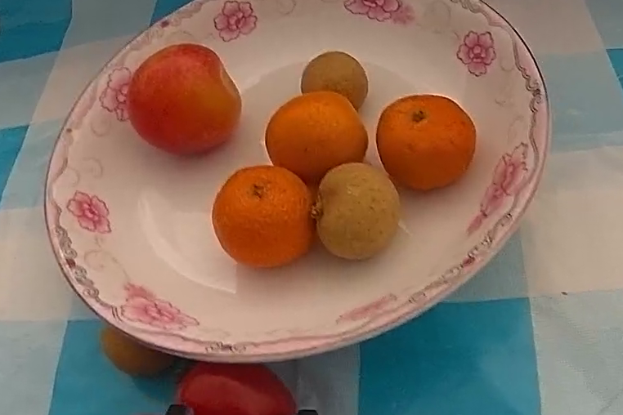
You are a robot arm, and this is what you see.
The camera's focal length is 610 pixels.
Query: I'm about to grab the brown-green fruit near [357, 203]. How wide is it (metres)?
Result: 0.026 metres
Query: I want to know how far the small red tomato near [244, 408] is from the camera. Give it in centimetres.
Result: 16.4 centimetres
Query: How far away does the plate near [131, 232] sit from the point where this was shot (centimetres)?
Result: 22.6 centimetres
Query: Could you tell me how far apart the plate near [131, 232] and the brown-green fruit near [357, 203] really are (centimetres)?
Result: 8.9 centimetres
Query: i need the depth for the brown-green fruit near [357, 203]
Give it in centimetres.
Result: 18.0 centimetres
